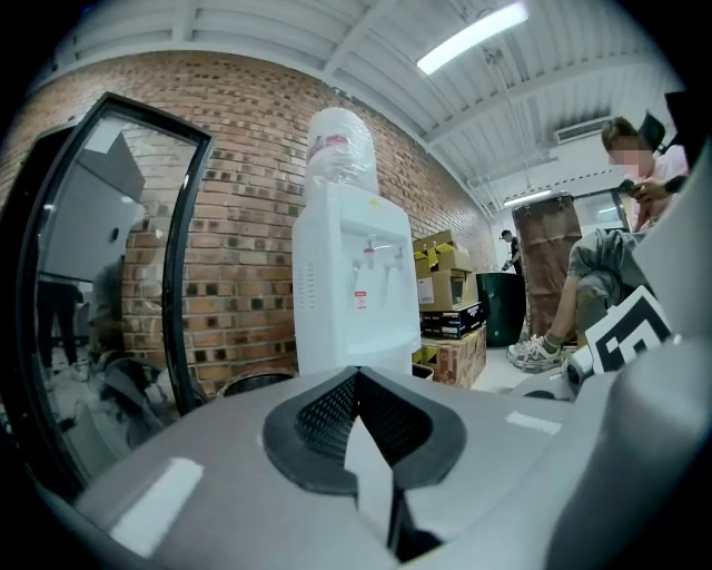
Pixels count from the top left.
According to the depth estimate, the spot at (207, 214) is 0.497 meters from the camera.
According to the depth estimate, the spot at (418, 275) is 1.001 meters from the camera.
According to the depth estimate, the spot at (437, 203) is 1.725 meters from the camera.
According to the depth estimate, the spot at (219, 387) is 0.456 meters from the camera.
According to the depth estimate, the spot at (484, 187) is 2.945 meters from the camera.
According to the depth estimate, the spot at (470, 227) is 2.490 meters from the camera.
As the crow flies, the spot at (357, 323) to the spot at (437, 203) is 1.946 meters.
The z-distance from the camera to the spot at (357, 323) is 0.383 meters.
